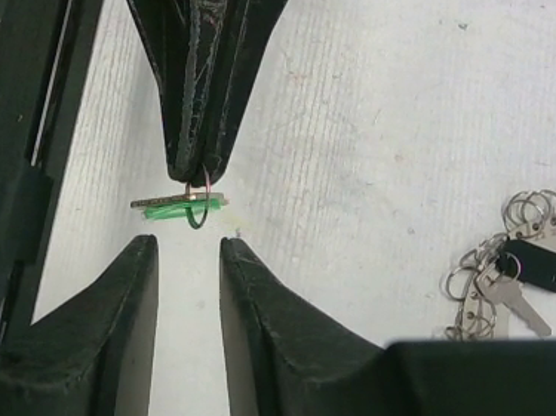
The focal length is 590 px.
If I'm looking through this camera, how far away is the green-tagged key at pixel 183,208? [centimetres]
About 16.0 cm from the camera.
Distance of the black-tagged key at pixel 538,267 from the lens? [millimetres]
355 mm or so.
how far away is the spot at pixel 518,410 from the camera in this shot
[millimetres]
Looks like 34 mm.
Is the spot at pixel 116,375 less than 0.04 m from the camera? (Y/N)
N
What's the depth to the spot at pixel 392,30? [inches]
14.4 in or so.
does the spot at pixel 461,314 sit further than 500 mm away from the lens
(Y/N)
N
